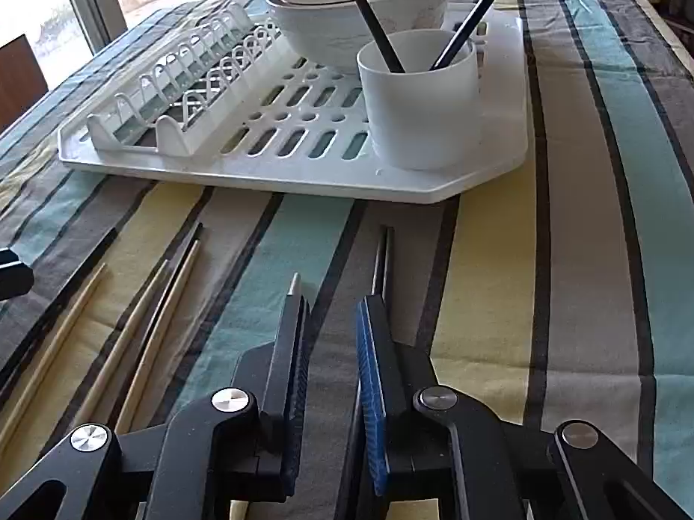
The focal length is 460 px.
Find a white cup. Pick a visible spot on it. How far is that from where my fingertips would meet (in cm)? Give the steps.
Where the fingertips would meet: at (332, 322), depth ≈ 12.9 cm
White cup: at (425, 116), depth ≈ 23.8 cm
Forward = object depth - fingertip depth = 23.8 - 12.9 = 10.9 cm
Right of the fingertips ≈ 5.0 cm
Down from the fingertips ≈ -7.8 cm
Distance = sqrt(forward^2 + right^2 + down^2) = sqrt(10.9^2 + 5.0^2 + (-7.8)^2) = 14.3 cm
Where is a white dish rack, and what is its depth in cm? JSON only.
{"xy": [221, 103], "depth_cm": 35.1}
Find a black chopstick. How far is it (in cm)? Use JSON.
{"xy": [467, 29], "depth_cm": 24.3}
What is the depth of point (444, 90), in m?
0.228
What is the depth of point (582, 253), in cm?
21.0
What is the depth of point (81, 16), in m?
1.114
